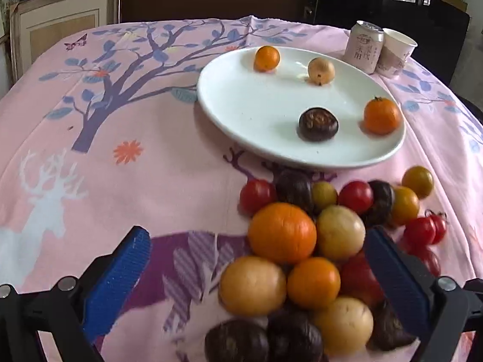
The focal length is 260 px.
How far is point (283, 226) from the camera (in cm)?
16.4
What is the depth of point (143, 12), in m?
0.957
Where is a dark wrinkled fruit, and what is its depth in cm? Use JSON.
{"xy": [235, 347], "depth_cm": 11.7}
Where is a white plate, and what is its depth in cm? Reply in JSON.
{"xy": [259, 109], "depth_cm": 31.1}
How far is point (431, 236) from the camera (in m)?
0.175
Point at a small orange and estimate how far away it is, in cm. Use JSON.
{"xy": [282, 234], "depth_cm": 16.2}
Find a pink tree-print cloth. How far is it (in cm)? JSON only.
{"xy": [102, 142], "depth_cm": 25.0}
